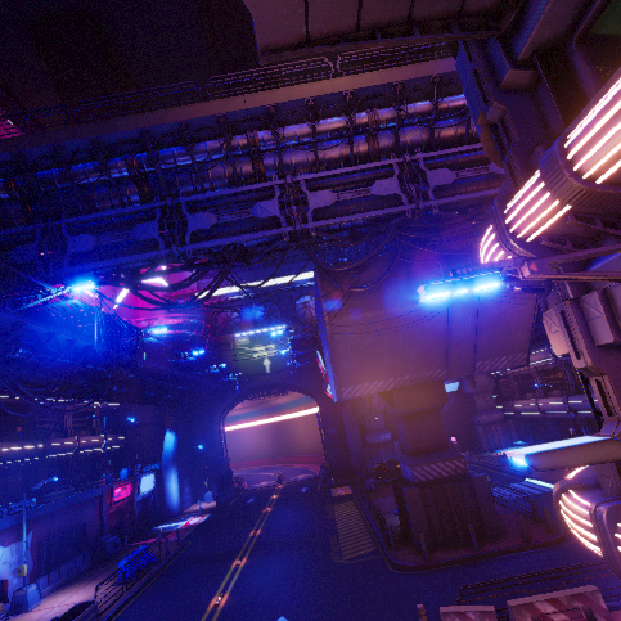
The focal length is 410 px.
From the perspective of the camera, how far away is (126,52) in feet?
213

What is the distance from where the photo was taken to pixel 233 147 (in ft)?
54.6

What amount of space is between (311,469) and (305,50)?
2333 inches

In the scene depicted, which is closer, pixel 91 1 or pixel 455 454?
pixel 455 454

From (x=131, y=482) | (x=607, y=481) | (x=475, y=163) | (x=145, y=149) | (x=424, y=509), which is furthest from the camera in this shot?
(x=131, y=482)

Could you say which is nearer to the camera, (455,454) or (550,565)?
(550,565)

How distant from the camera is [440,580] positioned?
16321mm

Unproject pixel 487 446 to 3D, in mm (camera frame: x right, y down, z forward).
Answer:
(19210, 14792, 45333)

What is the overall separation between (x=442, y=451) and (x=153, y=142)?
19.7 meters

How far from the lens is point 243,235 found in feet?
53.9

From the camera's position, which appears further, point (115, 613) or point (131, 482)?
point (131, 482)

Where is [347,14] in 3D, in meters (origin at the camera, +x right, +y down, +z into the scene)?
(0.59, -4.69, 6.53)

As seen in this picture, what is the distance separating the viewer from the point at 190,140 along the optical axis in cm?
1692

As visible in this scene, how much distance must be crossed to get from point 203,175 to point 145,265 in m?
4.56

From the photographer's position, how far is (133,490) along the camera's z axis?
35.1 metres

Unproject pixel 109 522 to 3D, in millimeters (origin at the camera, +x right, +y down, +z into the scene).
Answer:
(-16079, 16985, 32541)

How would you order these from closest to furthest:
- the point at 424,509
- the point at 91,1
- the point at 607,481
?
1. the point at 607,481
2. the point at 424,509
3. the point at 91,1

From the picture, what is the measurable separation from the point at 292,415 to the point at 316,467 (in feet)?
46.6

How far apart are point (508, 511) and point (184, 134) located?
24.9 m

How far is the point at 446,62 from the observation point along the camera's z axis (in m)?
16.1

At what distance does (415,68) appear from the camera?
52.8 ft

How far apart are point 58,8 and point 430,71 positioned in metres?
66.1

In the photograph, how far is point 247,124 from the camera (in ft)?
54.6
